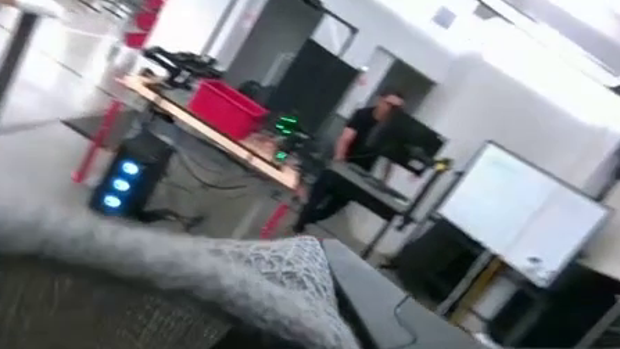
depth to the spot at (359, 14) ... 175.0 inches
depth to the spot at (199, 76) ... 122.4 inches
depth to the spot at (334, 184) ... 121.4 inches
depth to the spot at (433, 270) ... 192.0 inches
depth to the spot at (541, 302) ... 177.2 inches
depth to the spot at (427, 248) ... 192.5 inches
